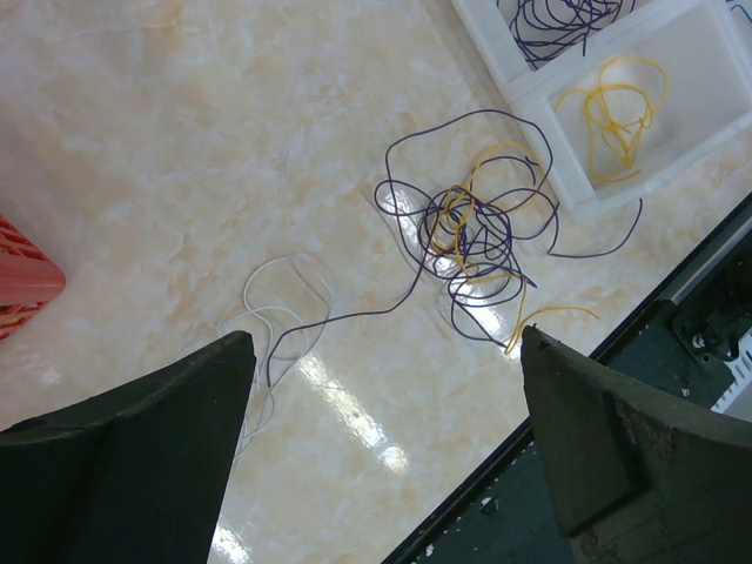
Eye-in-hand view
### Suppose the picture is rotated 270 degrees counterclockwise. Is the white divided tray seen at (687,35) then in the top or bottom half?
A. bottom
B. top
A

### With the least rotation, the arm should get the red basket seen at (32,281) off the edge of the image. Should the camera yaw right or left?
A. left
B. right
B

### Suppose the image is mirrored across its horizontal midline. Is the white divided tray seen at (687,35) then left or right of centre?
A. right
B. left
A

